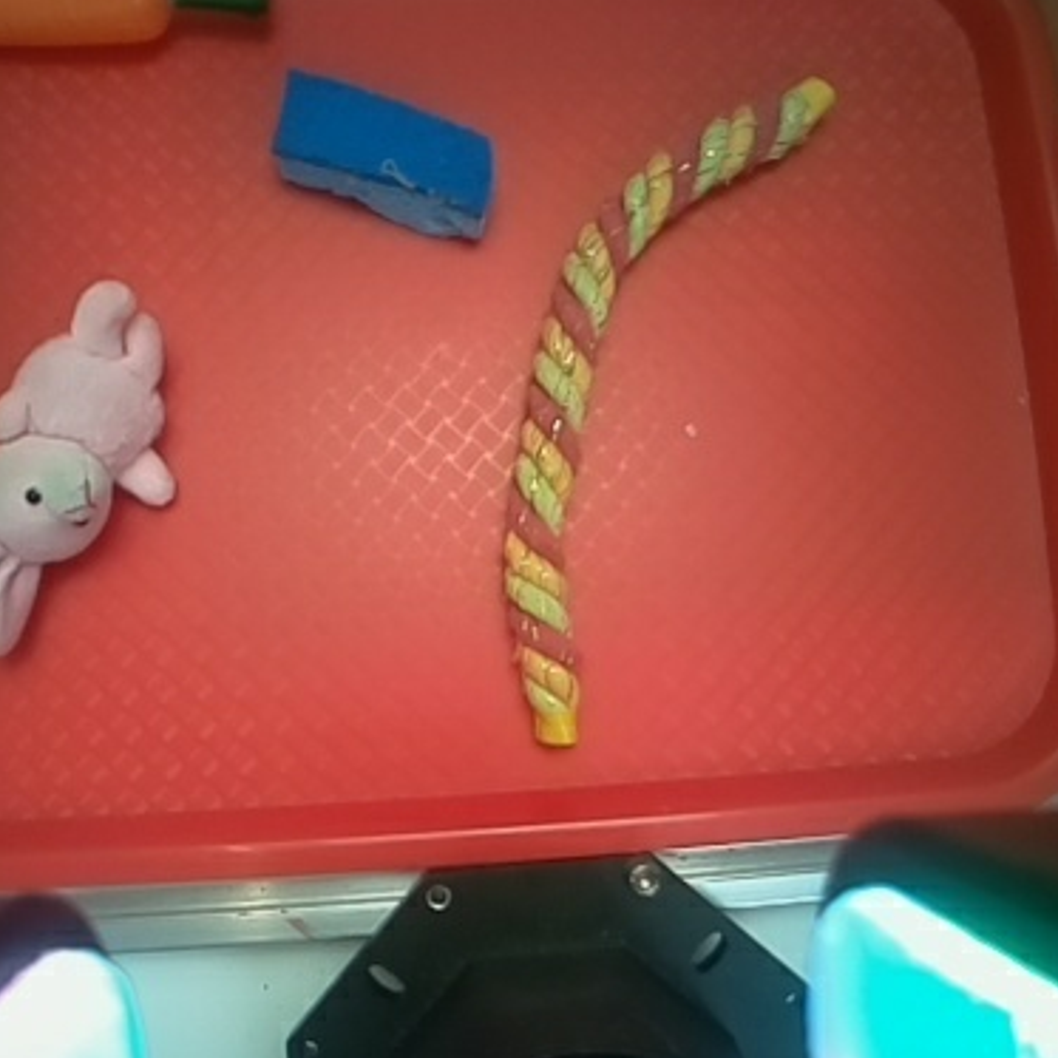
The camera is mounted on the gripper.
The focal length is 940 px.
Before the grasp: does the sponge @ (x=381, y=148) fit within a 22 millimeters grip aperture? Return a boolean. false
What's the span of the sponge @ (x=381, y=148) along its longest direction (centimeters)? Looks like 6.8 centimeters.
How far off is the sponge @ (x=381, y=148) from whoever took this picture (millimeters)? I'd say 277 millimeters.
